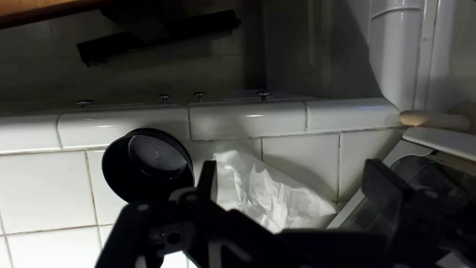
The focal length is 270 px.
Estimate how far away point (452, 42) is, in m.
0.361
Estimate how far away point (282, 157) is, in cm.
37.5
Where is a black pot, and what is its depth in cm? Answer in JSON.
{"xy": [147, 168], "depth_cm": 34.4}
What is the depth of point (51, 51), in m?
1.150
